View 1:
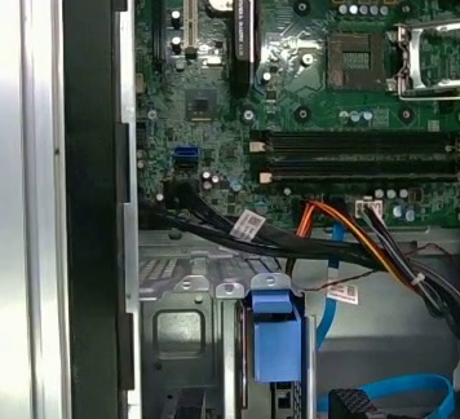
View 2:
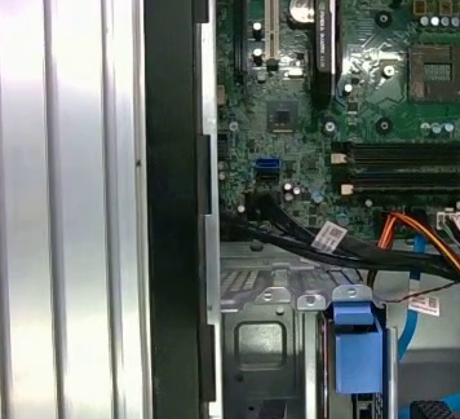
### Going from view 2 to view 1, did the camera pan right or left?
right

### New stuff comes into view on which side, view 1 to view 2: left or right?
left

